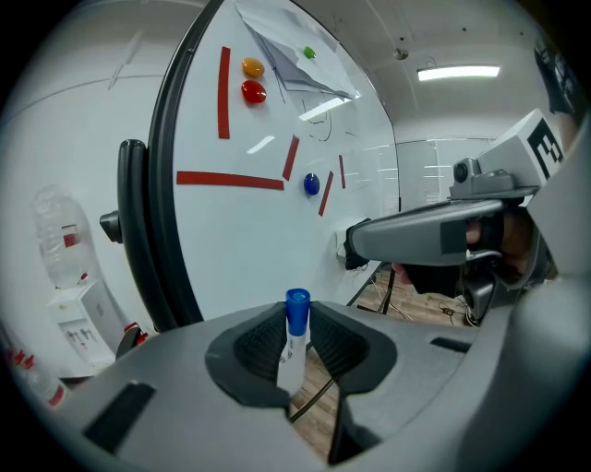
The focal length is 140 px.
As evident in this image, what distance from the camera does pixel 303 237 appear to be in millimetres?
188

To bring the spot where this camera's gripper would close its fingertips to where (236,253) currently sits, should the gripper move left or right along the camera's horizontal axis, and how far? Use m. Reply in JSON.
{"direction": "left", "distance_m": 0.065}

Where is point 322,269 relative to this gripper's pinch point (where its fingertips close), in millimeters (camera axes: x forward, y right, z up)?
(119, 36, -5)

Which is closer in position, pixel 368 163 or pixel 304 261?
pixel 304 261

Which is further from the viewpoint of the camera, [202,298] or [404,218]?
[202,298]

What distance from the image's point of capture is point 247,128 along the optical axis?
0.375ft

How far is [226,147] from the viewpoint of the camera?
0.345 feet

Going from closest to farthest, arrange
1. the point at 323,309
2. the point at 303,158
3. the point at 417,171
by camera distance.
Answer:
the point at 323,309 < the point at 303,158 < the point at 417,171

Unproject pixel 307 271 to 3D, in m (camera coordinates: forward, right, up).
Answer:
(0.201, 0.015, -0.054)

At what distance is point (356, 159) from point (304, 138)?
185 mm

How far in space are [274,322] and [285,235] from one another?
0.10 meters

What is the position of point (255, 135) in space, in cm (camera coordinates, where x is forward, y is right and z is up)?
(12.2, -4.2, 10.2)

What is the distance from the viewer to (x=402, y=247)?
74 millimetres

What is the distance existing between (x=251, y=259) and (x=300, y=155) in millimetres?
143

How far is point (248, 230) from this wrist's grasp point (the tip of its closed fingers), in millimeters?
83

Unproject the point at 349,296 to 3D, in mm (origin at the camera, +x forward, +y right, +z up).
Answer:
(333, 137, -161)

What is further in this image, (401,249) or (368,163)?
(368,163)

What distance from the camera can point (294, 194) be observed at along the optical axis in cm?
16.8

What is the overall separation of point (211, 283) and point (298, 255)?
0.11 m

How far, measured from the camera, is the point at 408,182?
7.160ft

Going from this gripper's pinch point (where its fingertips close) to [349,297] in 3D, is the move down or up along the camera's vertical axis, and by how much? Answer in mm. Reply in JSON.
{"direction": "down", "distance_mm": 110}

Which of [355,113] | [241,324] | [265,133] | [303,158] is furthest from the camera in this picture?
[355,113]

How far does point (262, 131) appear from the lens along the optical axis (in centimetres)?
12.6

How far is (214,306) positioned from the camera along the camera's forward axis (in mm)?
113

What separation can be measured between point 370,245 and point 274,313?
8.3cm

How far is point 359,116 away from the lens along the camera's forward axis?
0.30 meters

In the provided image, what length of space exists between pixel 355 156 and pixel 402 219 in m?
0.28
